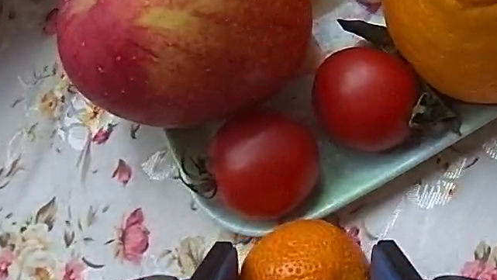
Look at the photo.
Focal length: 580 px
In a horizontally flipped copy of this photo, which side of the apple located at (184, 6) would the little orange located at (305, 276) be on: right or left? Answer: left
Would placing the red fruit located at (262, 157) require more free space than placing the apple? Answer: no
To widen the gap between the apple and the red fruit located at (262, 157) by nudging only the red fruit located at (262, 157), which side of the red fruit located at (262, 157) do you touch, left or right, in the camera's view? Answer: left
If the goal is to get the pale green plate located at (349, 174) nearer the photo's vertical midline, should I tap its left or right side? Answer: right
